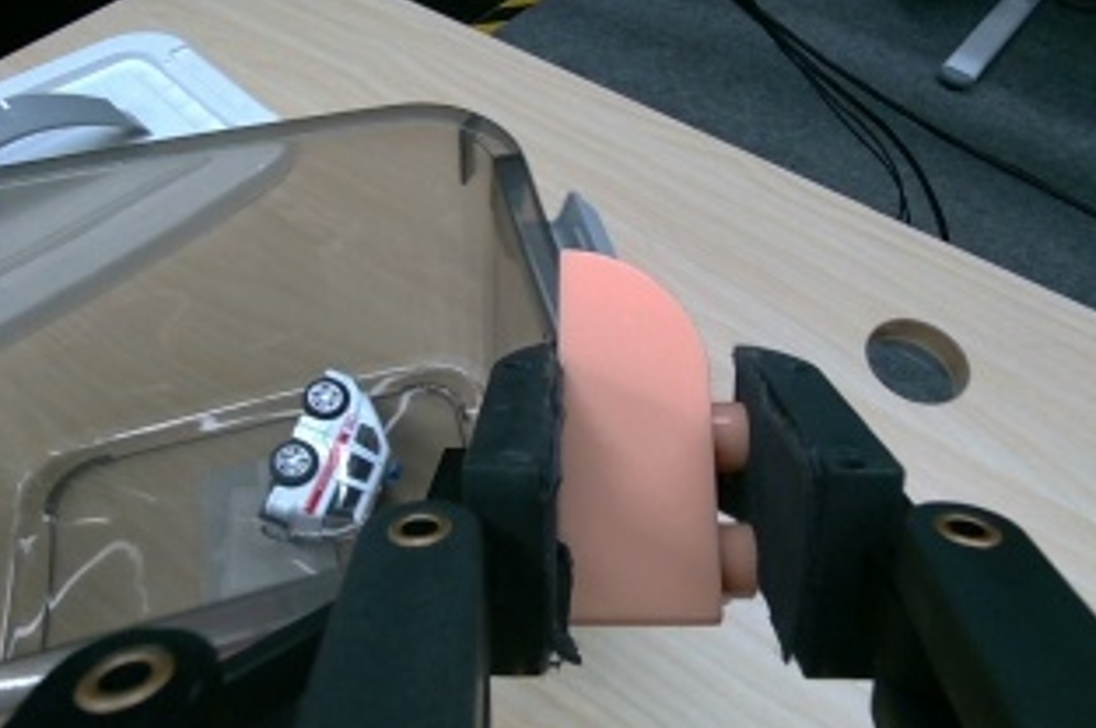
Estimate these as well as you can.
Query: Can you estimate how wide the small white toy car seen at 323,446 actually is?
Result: 1.4 inches
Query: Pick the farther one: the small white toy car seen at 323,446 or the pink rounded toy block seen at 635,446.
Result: The small white toy car
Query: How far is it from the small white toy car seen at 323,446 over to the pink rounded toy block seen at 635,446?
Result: 8.3 inches
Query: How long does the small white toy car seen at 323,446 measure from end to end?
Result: 2.2 inches
